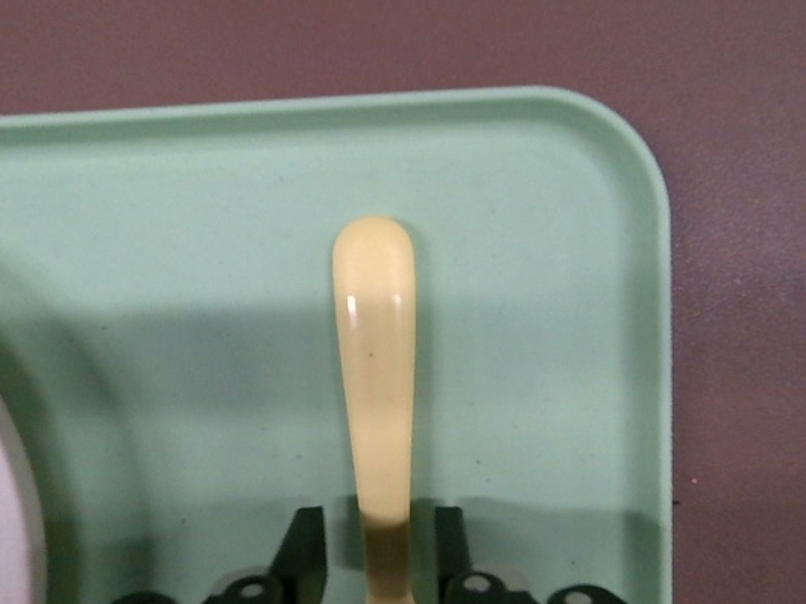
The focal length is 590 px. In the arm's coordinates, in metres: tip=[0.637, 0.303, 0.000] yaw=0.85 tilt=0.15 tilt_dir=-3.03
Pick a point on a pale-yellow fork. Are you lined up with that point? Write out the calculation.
Pale-yellow fork: pixel (378, 402)
Going straight down, the gripper lands at: (379, 542)
Gap right in the picture ≈ 0.003 m
Gap up in the picture ≈ 0.041 m
Picture right, in the arm's axes = (cos(yaw), sin(yaw)) = (cos(0.85), sin(0.85)) = (0.660, 0.751)
Picture up, in the arm's axes = (-sin(yaw), cos(yaw)) = (-0.751, 0.660)
Move = gap right · picture right + gap up · picture up = 0.003 · (0.660, 0.751) + 0.041 · (-0.751, 0.660) = (-0.029, 0.029) m
New position = tip + move = (0.637, 0.303) + (-0.029, 0.029) = (0.608, 0.332) m
Length of the move = √((-0.029)² + 0.029²) = 0.041 m
Lined up (within 0.02 m)? 0.041 ≥ 0.02, so no
